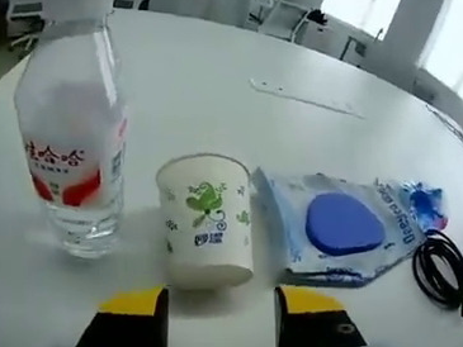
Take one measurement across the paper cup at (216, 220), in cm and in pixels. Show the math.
True size ~ 5.5 cm
Endpoints: (164, 223), (250, 219)
Apparent size = sqrt((250 - 164)**2 + (223 - 219)**2) = 86 px
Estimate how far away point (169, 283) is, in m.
0.17
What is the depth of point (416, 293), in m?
0.22
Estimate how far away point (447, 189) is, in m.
0.44
